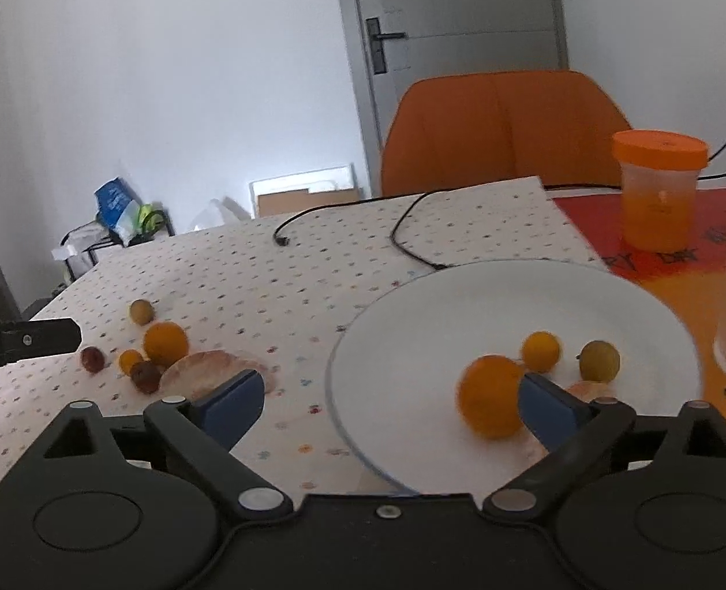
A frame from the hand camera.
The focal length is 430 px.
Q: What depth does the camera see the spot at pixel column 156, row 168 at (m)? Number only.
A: 1.790
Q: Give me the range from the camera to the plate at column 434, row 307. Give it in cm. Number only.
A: 28.8
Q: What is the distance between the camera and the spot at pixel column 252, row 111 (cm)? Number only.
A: 163.5
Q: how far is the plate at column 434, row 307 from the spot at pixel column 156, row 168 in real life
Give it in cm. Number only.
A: 190.9
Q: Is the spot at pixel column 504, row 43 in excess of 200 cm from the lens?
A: no
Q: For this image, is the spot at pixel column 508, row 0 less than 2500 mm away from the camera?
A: yes
